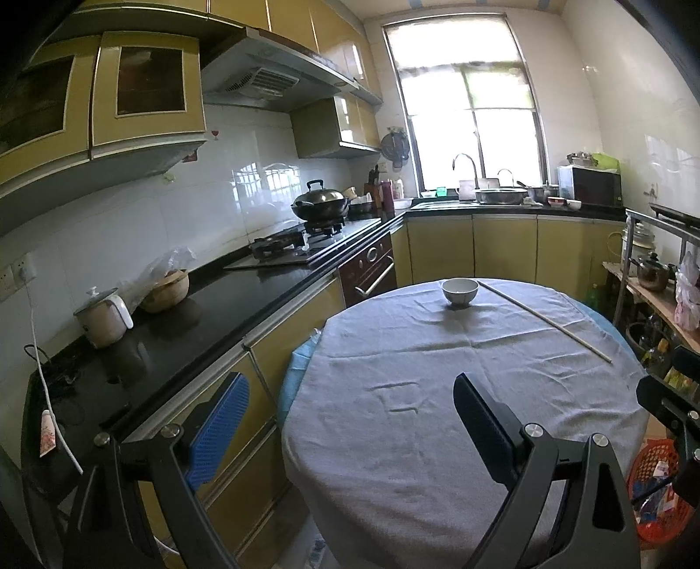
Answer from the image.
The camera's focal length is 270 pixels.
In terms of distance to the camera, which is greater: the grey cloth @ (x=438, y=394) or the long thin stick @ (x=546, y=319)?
The long thin stick is farther.
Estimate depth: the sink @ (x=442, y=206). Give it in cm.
It's about 160.8 centimetres away.
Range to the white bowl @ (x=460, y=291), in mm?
Approximately 764 millimetres.
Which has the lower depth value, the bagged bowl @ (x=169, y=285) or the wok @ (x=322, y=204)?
The bagged bowl sits closer.
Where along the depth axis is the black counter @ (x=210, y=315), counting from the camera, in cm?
It's about 57.6 centimetres away.
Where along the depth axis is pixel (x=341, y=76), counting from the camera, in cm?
Its depth is about 97.4 centimetres.
